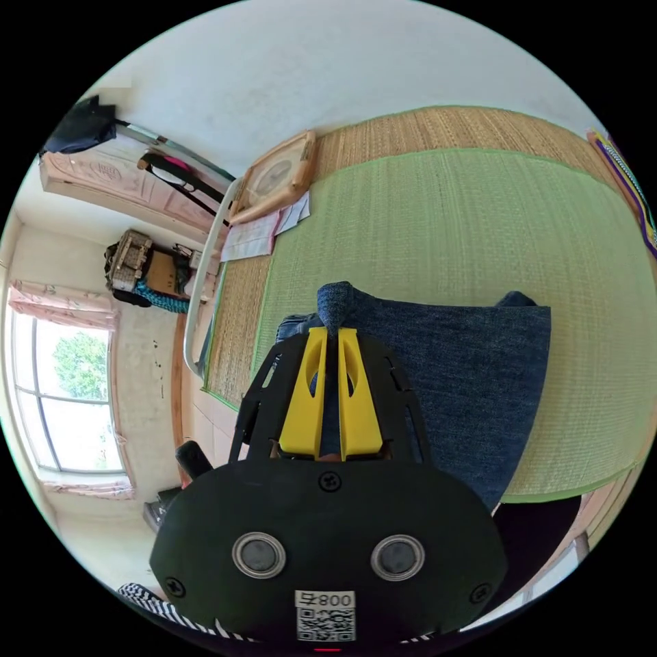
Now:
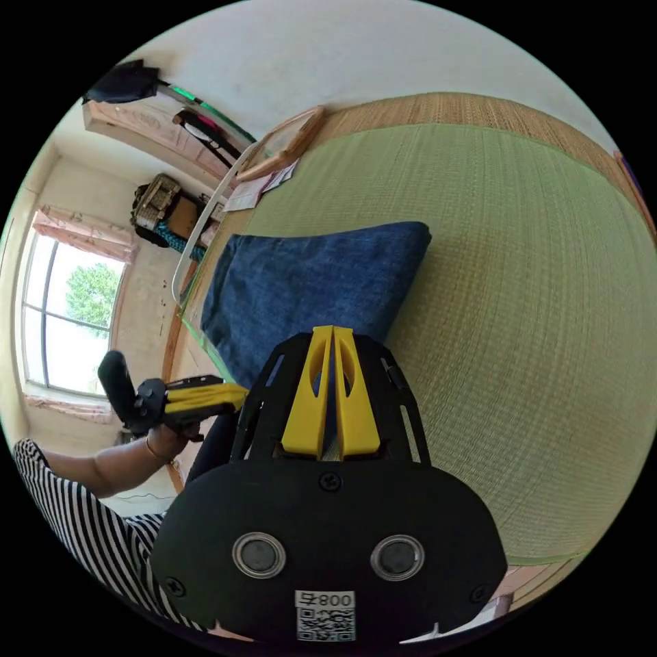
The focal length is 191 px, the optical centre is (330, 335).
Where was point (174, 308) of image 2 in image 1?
[170, 368]
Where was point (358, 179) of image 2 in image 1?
[407, 217]
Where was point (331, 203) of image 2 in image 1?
[388, 245]
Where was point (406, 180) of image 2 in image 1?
[459, 218]
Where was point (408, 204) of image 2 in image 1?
[473, 246]
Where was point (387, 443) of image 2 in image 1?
on the gripper
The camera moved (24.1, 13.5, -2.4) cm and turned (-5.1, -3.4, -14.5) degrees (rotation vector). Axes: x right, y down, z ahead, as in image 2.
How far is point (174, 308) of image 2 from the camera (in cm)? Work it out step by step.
Match in image 1: (170, 368)
Lens distortion: too large to triangulate
Estimated depth ≈ 302.8 cm
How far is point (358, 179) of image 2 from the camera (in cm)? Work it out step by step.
Match in image 1: (407, 217)
Lens distortion: too large to triangulate
Estimated depth ≈ 42.9 cm
